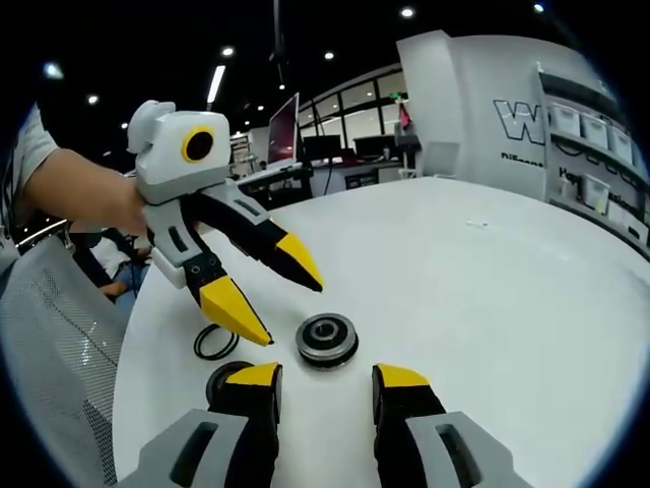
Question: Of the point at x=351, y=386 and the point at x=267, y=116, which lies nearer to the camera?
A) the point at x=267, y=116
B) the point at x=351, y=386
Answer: B

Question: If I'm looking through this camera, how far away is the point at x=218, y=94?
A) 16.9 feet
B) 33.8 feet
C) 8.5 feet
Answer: C

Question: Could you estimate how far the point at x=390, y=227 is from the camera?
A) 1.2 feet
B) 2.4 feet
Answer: A

